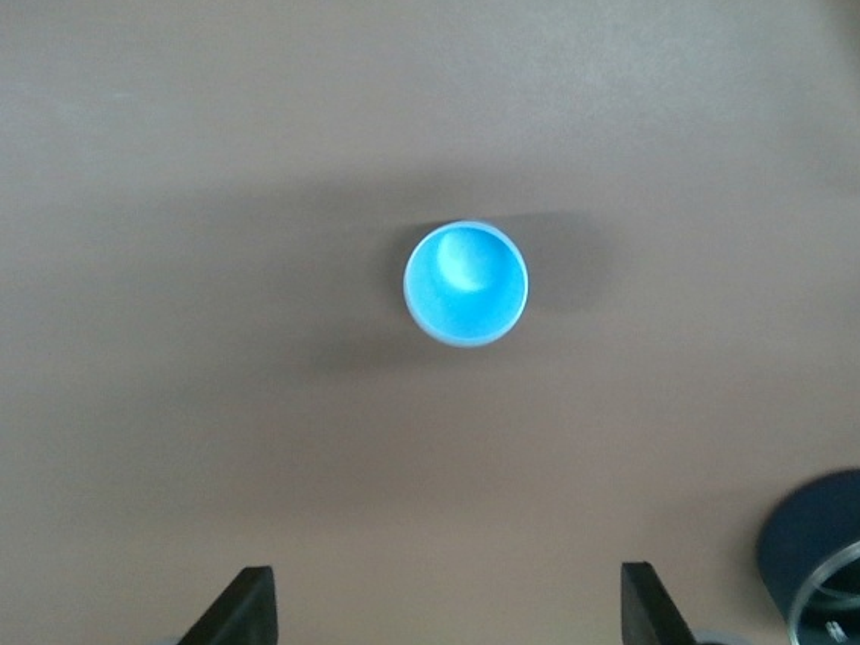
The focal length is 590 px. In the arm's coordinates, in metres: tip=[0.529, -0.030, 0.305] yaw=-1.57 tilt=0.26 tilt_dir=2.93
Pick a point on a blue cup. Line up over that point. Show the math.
Blue cup: pixel (466, 278)
Going straight down, the gripper lands at: (491, 299)
Gap right in the image: about -0.020 m
Gap up in the image: about 0.011 m
Image right, in the arm's axes = (cos(yaw), sin(yaw)) = (cos(-1.57), sin(-1.57)) = (0.001, -1.000)
Image up, in the arm's axes = (-sin(yaw), cos(yaw)) = (1.000, 0.001)
Move = gap right * image right + gap up * image up = -0.020 * (0.001, -1.000) + 0.011 * (1.000, 0.001) = (0.011, 0.020) m
New position = tip + move = (0.529, -0.030) + (0.011, 0.020) = (0.540, -0.010) m
Distance to move = sqrt(0.011^2 + 0.020^2) = 0.023 m
Lined up before the move (within 0.02 m)? 0.023 >= 0.02, so no
